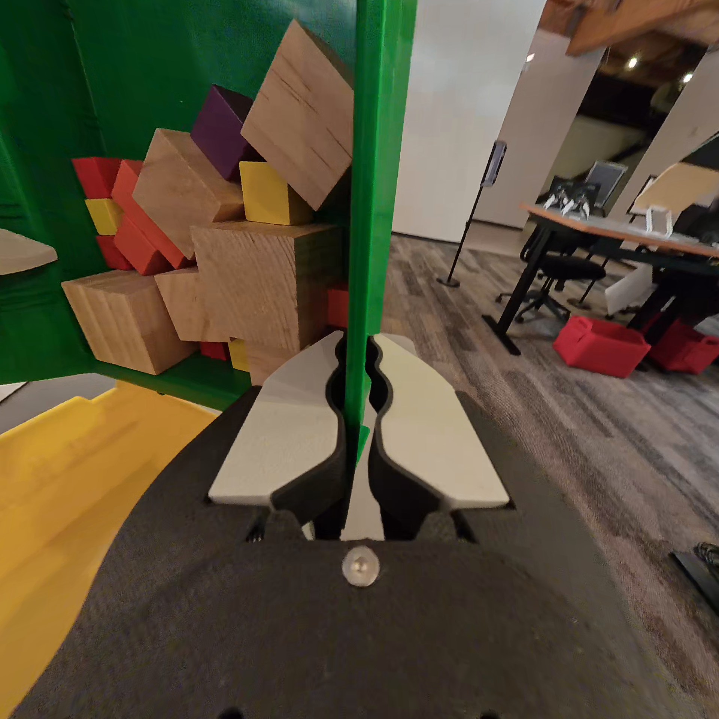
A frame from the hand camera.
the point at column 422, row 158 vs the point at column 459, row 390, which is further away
the point at column 422, row 158
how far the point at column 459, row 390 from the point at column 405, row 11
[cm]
168.7 cm
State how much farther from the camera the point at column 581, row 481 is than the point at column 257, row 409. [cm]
119.5 cm
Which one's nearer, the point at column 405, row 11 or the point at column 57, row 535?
the point at column 405, row 11
